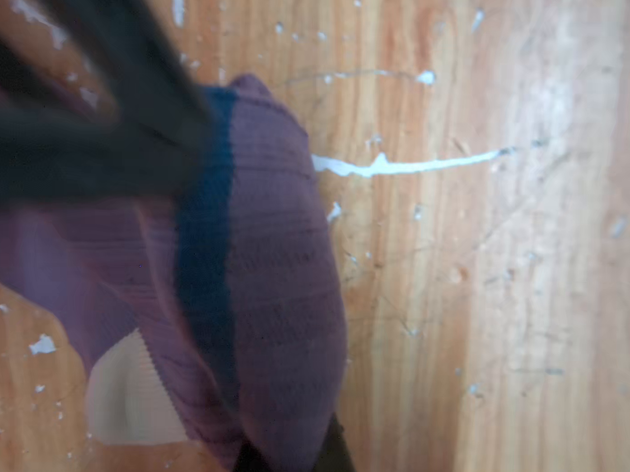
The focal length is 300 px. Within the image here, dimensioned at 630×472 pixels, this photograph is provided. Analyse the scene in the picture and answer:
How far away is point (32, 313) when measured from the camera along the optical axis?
0.144m

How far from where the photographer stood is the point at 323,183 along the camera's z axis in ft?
0.312

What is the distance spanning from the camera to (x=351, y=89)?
0.290 feet

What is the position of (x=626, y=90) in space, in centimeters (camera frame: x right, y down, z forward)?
(7.0, -3.1, 7.4)

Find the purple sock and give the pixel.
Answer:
(273, 245)

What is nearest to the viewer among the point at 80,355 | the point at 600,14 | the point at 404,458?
the point at 600,14

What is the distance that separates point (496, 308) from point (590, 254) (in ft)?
0.080

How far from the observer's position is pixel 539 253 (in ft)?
0.274

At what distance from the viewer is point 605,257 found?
0.080 metres

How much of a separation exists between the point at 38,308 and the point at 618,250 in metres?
0.222

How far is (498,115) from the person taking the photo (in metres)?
0.081

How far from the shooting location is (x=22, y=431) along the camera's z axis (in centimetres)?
16.2

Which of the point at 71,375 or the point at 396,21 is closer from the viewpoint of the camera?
the point at 396,21

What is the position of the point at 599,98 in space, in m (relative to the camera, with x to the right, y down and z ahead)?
(0.065, -0.030, 0.075)

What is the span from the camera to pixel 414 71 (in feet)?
0.275

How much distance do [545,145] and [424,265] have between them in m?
0.040

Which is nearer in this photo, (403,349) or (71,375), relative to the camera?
(403,349)
